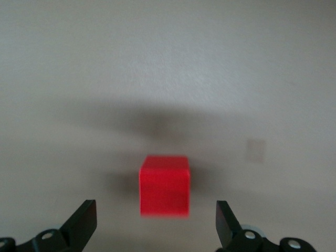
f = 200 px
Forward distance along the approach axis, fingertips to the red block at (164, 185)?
0.9 inches
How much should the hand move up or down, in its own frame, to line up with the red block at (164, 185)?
Up 0.3 inches
